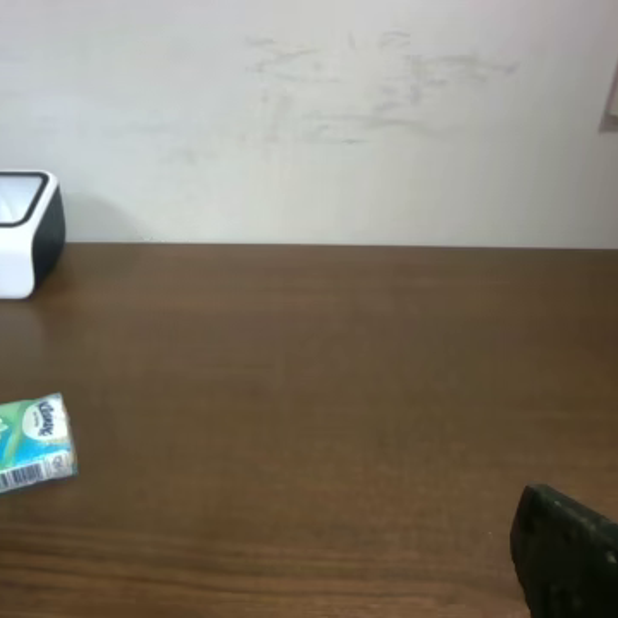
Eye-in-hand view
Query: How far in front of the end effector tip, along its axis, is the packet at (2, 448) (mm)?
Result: 178 millimeters
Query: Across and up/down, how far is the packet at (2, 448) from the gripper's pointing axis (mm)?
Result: Left: 135 millimeters, down: 131 millimeters
